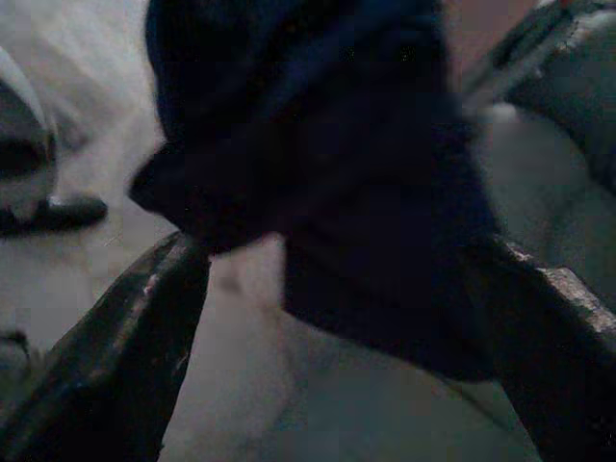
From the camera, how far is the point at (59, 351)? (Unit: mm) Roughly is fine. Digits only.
63
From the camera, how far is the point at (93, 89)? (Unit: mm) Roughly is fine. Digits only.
841
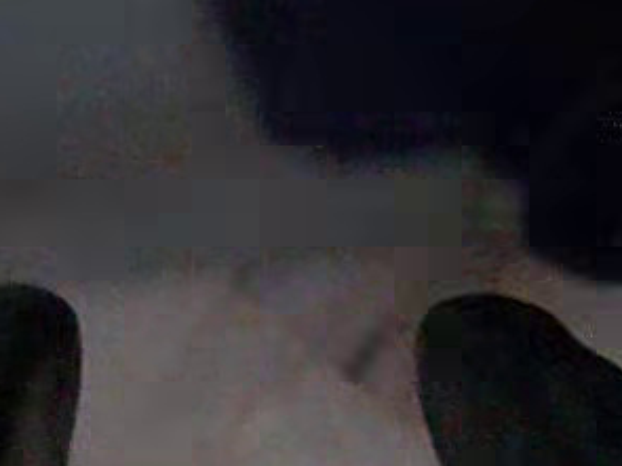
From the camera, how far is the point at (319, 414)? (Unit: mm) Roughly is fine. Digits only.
746
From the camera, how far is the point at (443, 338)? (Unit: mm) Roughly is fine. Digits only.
97
